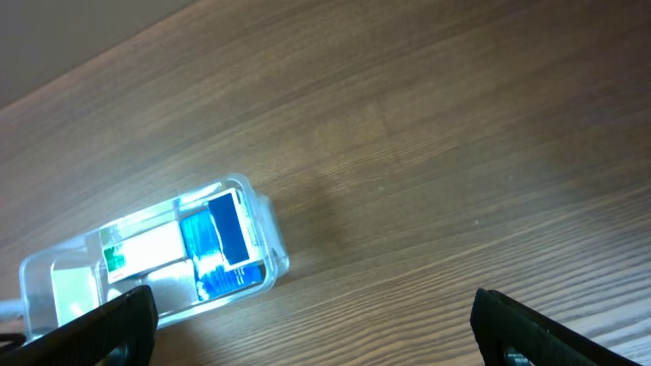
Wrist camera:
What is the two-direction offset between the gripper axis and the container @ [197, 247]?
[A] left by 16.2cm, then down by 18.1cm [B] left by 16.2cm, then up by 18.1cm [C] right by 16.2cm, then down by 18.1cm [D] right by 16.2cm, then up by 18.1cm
[A]
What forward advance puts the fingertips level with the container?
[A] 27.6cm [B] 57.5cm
[A]
